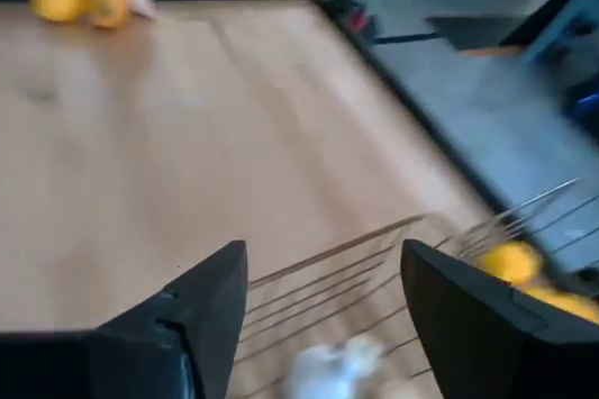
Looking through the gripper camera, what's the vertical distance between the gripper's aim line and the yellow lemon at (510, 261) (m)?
down by 0.156
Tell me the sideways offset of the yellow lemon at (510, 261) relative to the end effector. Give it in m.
right by 0.244
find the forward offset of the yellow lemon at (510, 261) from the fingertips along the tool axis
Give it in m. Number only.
0.264
